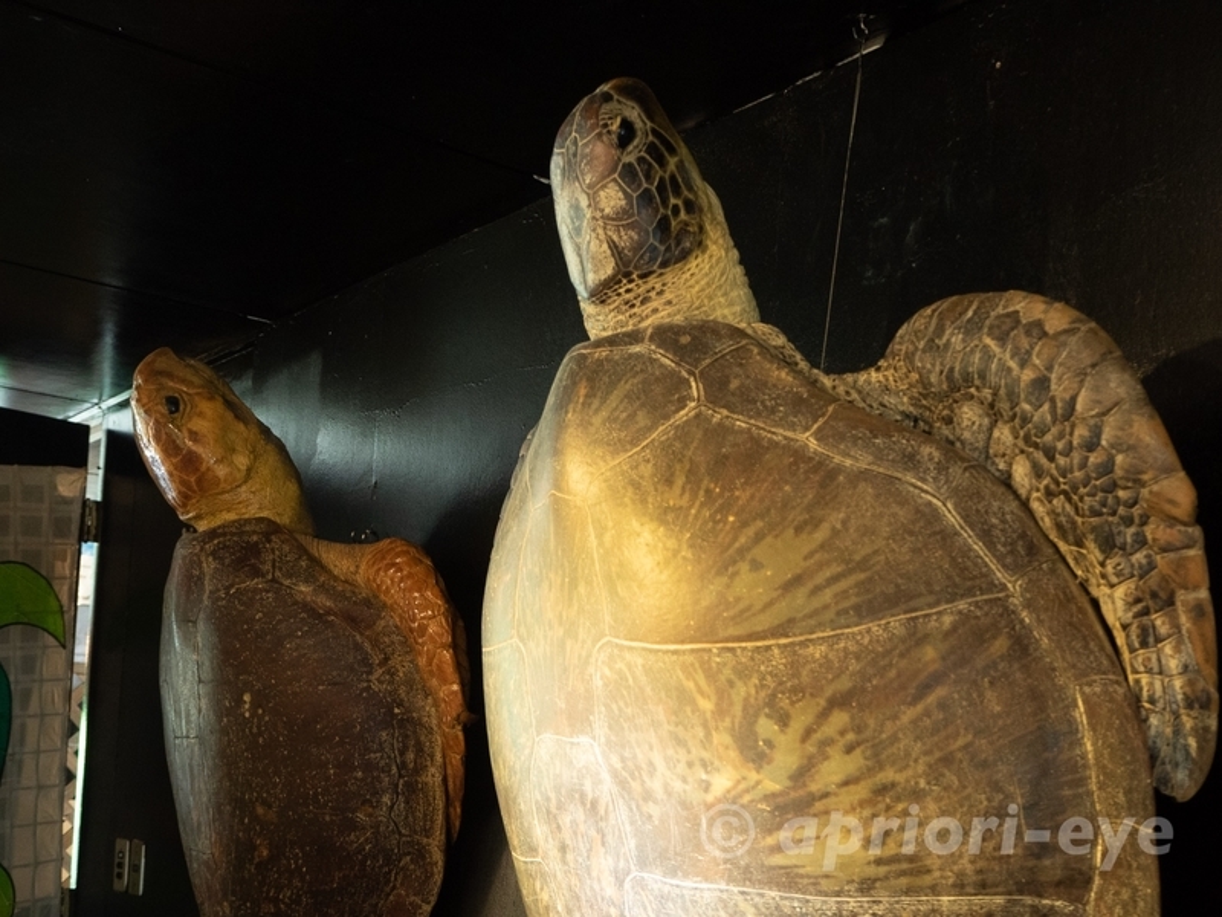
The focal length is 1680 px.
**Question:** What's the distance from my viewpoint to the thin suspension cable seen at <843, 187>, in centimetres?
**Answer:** Roughly 192.0 cm

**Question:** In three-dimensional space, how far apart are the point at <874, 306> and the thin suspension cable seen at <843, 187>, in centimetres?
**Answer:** Roughly 15.6 cm

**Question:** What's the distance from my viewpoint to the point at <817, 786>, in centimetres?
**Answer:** Roughly 137.6 cm

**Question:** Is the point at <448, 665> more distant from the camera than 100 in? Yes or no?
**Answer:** No

